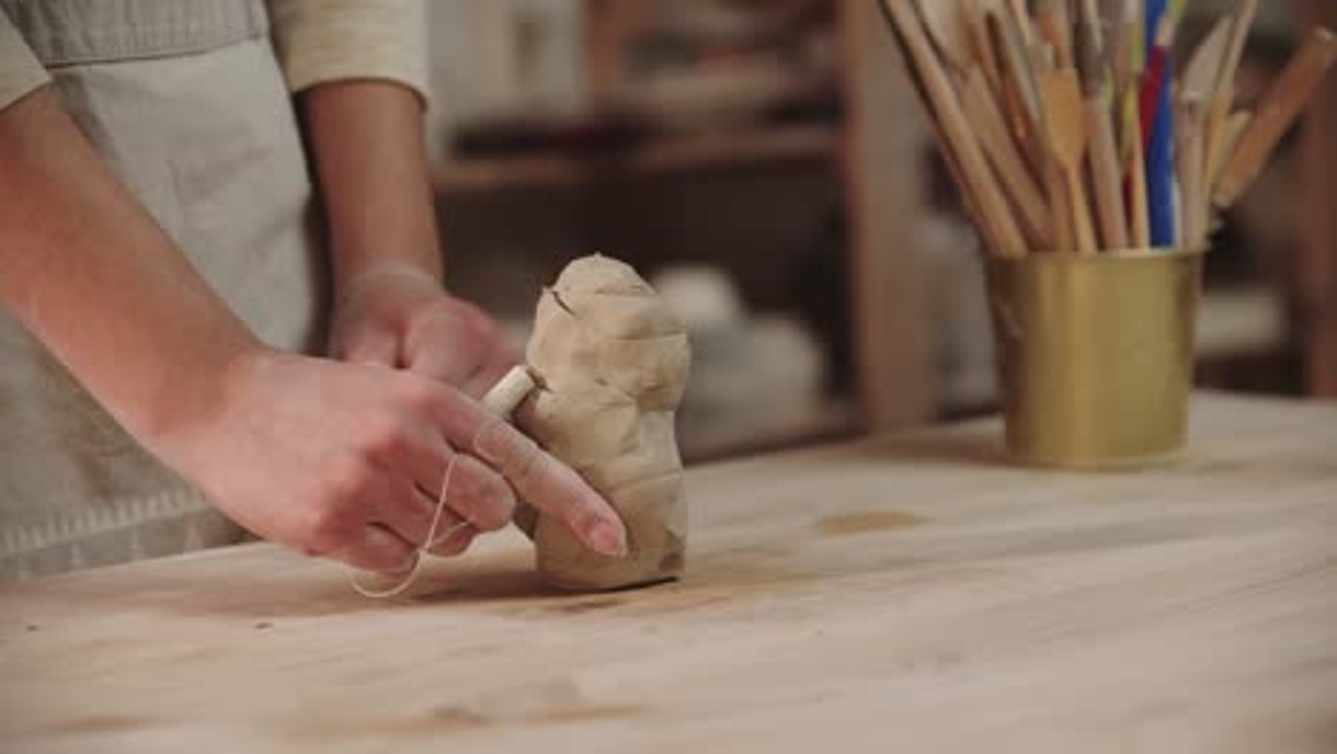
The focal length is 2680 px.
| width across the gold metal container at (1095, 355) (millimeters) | 119 |
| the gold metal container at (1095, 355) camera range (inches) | 58.7 |
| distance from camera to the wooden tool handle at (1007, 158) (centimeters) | 150.8 |
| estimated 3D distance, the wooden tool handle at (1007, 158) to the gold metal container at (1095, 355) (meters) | 0.122 |
